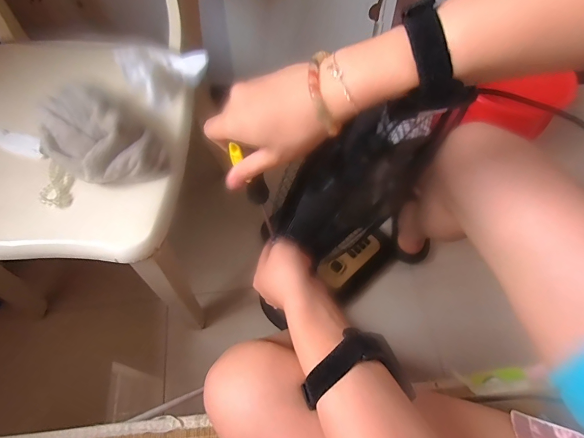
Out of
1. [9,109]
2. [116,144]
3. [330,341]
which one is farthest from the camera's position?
[9,109]

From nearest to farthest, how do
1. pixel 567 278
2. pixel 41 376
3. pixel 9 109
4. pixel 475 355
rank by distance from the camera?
1. pixel 567 278
2. pixel 9 109
3. pixel 41 376
4. pixel 475 355

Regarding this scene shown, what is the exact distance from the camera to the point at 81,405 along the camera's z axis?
0.724 m

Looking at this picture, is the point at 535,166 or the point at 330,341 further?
the point at 535,166

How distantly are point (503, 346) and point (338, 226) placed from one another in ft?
1.545

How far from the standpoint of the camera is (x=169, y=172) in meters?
0.474

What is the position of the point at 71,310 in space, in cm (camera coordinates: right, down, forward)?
(-51.7, 21.4, 83.3)

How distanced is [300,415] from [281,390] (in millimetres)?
25

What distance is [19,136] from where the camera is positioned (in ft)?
1.650

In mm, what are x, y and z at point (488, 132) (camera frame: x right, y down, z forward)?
(234, -103, 423)

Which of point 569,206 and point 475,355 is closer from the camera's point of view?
point 569,206

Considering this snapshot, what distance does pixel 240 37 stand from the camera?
849 mm

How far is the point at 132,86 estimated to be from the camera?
0.517m

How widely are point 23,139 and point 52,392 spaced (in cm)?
51.6

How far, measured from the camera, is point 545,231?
0.385 meters

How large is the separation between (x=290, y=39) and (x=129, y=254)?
0.694m

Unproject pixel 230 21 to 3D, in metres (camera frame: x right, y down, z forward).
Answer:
(-0.143, -0.457, 0.821)

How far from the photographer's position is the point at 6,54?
0.589 m

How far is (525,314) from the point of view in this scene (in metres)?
0.430

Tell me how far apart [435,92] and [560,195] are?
0.241 meters

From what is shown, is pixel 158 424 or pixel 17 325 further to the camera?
pixel 17 325

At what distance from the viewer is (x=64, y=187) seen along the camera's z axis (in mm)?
462

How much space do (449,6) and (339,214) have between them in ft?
1.777
